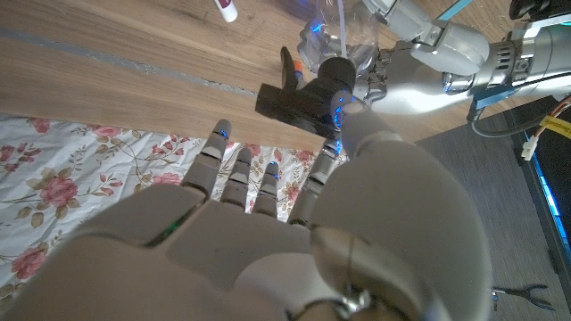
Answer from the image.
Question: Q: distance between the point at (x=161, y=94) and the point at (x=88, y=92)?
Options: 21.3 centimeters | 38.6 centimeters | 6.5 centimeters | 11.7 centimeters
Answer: 11.7 centimeters

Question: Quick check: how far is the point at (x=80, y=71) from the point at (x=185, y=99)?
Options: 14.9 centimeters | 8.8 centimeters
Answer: 14.9 centimeters

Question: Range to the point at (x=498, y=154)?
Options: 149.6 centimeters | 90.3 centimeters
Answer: 149.6 centimeters

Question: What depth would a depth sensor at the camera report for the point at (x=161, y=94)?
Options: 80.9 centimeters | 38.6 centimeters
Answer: 38.6 centimeters

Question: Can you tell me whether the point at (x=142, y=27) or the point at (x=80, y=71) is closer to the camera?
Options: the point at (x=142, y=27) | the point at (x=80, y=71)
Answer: the point at (x=142, y=27)

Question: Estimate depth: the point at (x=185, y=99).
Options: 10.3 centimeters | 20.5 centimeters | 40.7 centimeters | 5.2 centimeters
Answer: 40.7 centimeters

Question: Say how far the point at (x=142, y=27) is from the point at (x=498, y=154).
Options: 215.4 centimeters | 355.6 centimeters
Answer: 215.4 centimeters

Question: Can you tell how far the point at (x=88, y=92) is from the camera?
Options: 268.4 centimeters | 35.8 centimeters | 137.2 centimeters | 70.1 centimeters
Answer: 35.8 centimeters

